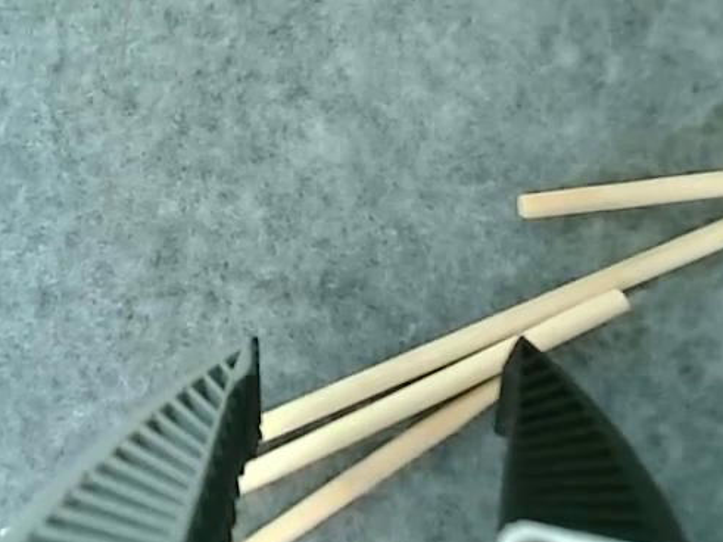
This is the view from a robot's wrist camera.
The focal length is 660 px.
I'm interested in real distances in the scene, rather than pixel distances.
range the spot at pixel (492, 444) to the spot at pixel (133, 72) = 12.2 cm.
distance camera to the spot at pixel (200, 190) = 15.7 cm.
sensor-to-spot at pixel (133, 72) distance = 16.0 cm.
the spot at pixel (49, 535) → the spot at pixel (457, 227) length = 10.3 cm.
